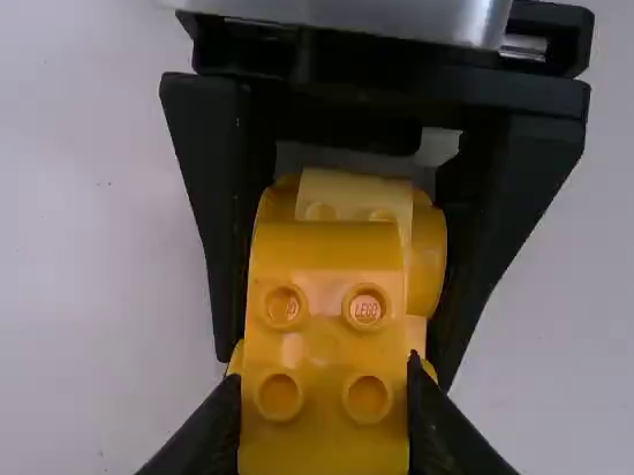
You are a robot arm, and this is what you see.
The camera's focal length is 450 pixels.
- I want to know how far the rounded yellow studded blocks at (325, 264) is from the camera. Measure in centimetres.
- I'd estimate 9.1 cm.
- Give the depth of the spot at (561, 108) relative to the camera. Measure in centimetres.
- Depth: 9.7 cm.
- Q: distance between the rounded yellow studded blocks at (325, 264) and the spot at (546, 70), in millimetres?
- approx 69 mm
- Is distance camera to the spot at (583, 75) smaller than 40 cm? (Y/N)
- Y
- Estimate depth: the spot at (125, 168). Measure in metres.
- Its depth is about 0.164 m.
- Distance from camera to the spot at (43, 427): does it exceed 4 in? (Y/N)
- Y
